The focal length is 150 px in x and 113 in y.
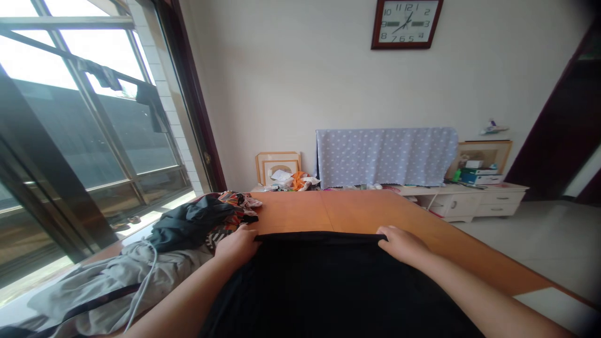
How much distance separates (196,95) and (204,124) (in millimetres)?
279

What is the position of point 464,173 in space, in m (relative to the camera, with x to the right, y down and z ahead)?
(1.828, -0.001, 1.688)

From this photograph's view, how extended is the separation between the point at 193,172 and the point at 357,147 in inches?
63.43

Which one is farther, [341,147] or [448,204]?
[448,204]

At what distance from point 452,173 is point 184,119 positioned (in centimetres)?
290.2

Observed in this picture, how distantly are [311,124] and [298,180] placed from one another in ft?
3.617

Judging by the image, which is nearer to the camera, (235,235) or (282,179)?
(235,235)

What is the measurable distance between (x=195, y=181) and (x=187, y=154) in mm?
363

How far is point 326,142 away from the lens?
4.336 ft

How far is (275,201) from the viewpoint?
2.667ft

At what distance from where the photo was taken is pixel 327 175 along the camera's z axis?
1475mm

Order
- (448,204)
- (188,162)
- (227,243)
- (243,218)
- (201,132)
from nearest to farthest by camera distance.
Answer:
(227,243)
(243,218)
(201,132)
(188,162)
(448,204)

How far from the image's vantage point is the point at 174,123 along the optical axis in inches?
49.08

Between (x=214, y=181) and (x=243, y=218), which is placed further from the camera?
(x=214, y=181)

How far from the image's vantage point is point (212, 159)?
1.375 m

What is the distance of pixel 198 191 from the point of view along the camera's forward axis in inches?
61.18

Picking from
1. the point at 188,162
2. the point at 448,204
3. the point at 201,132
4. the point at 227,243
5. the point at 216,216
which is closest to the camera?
the point at 227,243

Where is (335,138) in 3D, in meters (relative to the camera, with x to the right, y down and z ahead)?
(0.296, -0.408, 1.313)

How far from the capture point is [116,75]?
58.57 inches

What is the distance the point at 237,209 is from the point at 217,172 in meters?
1.060

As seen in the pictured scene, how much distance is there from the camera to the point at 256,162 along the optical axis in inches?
66.28

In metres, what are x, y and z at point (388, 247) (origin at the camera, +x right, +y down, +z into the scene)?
(0.205, 0.234, 0.358)

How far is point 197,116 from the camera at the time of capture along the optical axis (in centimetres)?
119.4
